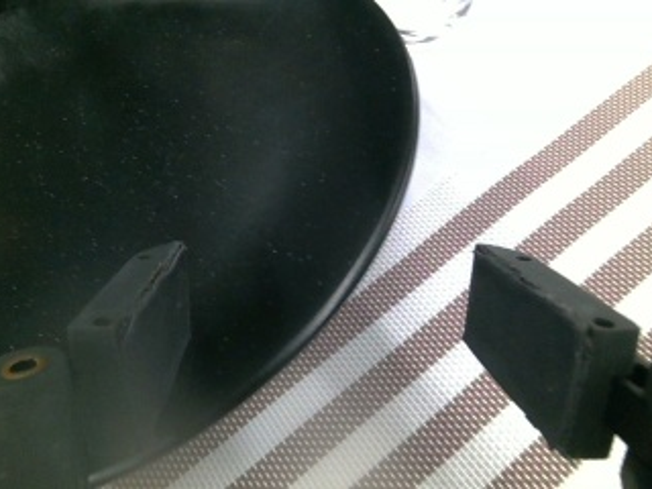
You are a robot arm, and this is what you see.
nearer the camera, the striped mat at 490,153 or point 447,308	point 447,308
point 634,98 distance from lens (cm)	19.1
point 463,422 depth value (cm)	14.0
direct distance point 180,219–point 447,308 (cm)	10.1
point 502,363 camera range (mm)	90
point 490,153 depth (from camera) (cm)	18.4
